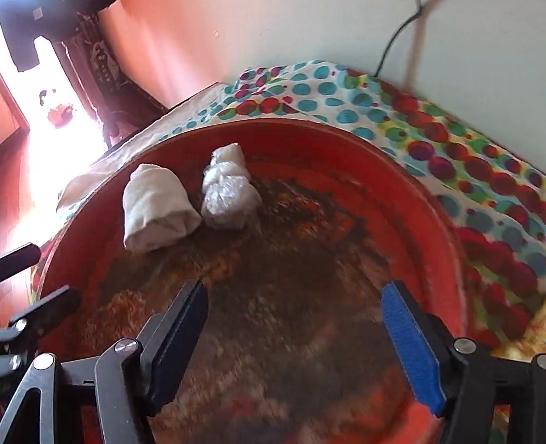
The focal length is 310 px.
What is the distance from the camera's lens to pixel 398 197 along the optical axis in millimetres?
222

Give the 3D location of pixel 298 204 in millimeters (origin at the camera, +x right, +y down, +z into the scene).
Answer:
(22, -15, 259)

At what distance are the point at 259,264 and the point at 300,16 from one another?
0.369 metres

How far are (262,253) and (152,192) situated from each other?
0.099 meters

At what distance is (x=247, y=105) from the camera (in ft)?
1.178

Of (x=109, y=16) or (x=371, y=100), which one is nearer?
(x=371, y=100)

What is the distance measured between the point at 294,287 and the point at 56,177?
6.225 ft

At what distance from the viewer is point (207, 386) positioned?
7.15 inches

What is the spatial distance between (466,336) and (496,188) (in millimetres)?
166

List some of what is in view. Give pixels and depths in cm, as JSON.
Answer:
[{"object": "towel", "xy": [156, 208], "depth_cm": 22.1}]

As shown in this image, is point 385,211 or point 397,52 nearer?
point 385,211

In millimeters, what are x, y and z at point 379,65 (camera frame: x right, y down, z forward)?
(127, -188, 319)

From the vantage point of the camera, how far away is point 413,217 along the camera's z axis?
21.1cm

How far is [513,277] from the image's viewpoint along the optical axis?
18.0cm

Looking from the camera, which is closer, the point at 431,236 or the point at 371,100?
the point at 431,236

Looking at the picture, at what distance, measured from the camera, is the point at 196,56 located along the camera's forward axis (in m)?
0.747

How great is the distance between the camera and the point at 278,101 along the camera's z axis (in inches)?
13.91

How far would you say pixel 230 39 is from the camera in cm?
56.5
